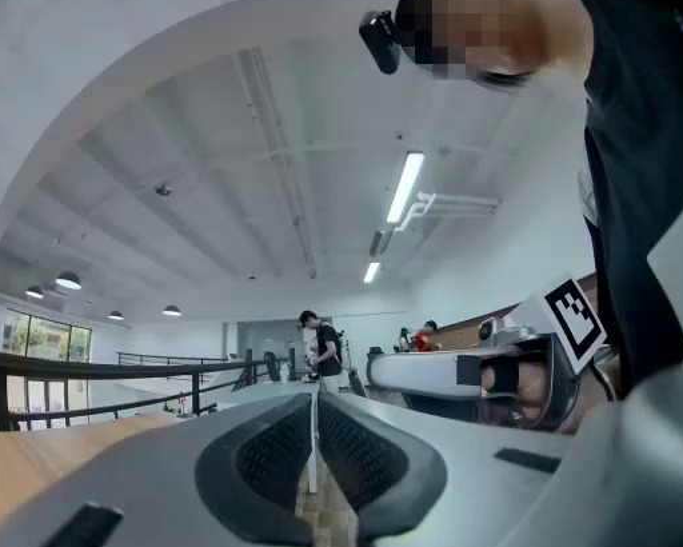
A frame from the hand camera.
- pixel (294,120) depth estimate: 81 in
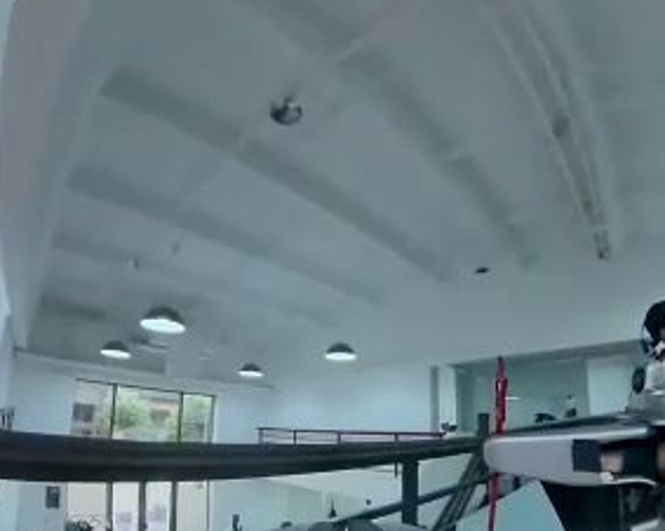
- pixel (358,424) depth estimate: 255 in
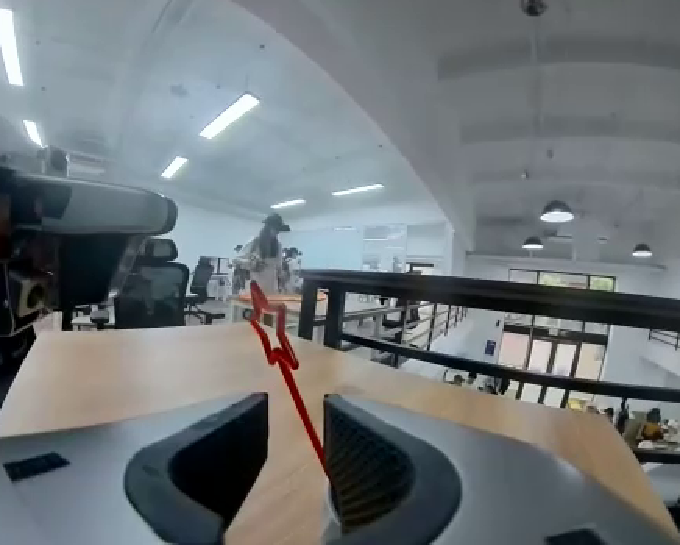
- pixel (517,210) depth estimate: 235 in
